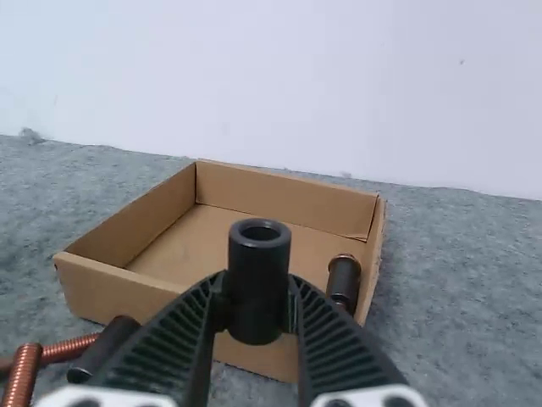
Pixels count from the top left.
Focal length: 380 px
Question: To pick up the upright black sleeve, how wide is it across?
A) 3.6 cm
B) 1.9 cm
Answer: B)

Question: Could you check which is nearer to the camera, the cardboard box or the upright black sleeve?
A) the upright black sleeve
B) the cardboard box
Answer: A)

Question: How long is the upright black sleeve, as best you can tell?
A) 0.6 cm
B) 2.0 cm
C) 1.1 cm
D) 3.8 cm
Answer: D)

